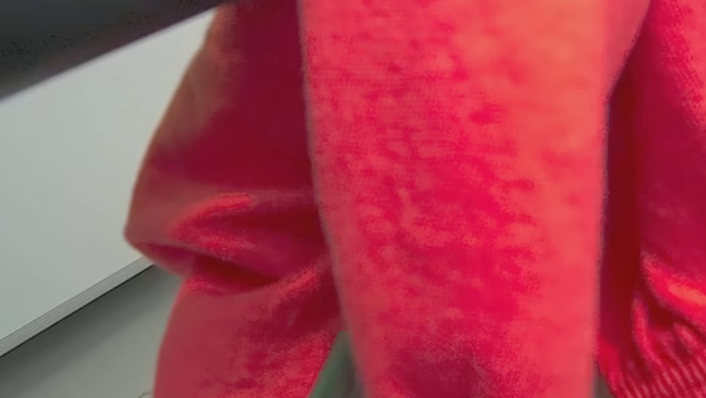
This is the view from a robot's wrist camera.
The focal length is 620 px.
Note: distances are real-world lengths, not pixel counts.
**Question:** Please estimate how far the spot at pixel (39,124) lies from the spot at pixel (134,126). A rough figure will do.
**Answer:** 90 mm.

**Question:** between the spot at pixel (93,198) and the spot at pixel (673,338) which is further from camera
**Answer:** The spot at pixel (93,198).

**Question:** I need to know: is the spot at pixel (360,3) nearer the camera than the spot at pixel (134,126) is?
**Answer:** Yes.

**Question:** How far back from the lens is the spot at pixel (32,340)? A rough figure will do.
**Answer:** 750 mm.

**Question:** Pick the nearer of the spot at pixel (73,35) and the spot at pixel (39,124).
**Answer:** The spot at pixel (73,35).

